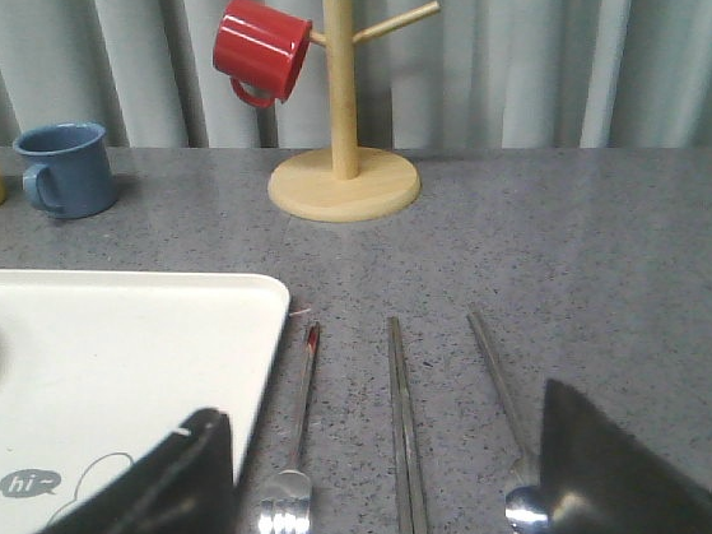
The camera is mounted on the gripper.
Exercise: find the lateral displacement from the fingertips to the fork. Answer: The left-right offset of the fork with respect to the end effector is 1.9 inches to the left.
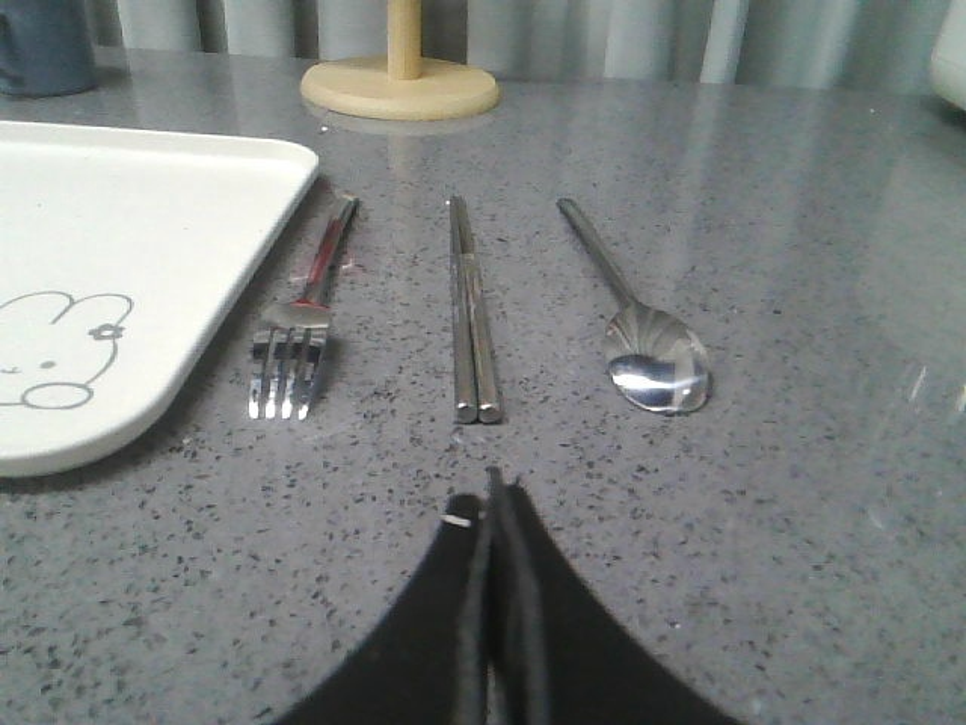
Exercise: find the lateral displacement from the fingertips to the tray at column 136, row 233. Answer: The left-right offset of the tray with respect to the end effector is 6.2 inches to the left.
